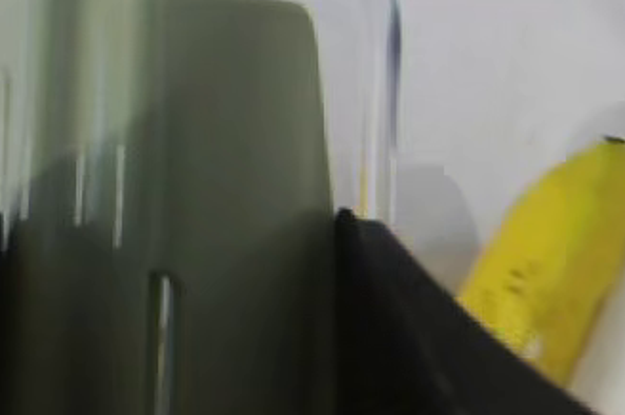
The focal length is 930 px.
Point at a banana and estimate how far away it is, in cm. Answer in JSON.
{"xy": [540, 284], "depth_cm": 29.3}
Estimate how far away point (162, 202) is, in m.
0.101
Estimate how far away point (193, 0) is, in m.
0.106
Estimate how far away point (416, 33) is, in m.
0.400
